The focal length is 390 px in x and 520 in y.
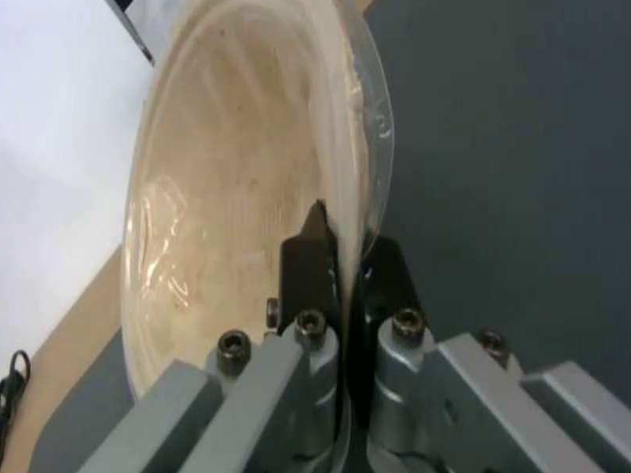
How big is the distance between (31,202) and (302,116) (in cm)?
55.5

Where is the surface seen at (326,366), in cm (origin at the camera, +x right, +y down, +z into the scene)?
(0.3, 2.3, 9.0)

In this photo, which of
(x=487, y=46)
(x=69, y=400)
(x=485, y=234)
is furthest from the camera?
(x=69, y=400)

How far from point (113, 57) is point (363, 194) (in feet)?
1.858

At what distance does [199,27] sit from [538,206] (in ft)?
0.489

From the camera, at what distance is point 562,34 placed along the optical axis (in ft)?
0.620

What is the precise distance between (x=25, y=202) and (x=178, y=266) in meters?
0.488

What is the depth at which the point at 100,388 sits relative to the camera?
317mm

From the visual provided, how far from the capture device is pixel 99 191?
1.871 ft

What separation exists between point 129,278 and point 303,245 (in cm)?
12.2

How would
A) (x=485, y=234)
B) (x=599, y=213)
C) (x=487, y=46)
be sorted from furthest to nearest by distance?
(x=487, y=46)
(x=485, y=234)
(x=599, y=213)

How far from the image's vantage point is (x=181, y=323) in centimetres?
18.6

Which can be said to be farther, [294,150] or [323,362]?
[294,150]

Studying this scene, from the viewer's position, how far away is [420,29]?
0.290 m

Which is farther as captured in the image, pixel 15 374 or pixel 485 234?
pixel 15 374

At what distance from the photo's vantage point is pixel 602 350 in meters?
0.111

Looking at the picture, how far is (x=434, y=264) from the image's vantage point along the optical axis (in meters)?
0.164

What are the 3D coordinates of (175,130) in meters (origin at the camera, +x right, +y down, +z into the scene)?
(-0.071, -0.040, 0.191)

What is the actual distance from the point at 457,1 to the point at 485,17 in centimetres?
4.3

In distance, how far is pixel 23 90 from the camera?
50.8 centimetres

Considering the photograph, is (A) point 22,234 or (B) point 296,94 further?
(A) point 22,234

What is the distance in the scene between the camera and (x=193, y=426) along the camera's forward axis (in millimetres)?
75

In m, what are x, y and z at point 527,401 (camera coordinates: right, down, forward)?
(0.039, 0.023, 0.072)
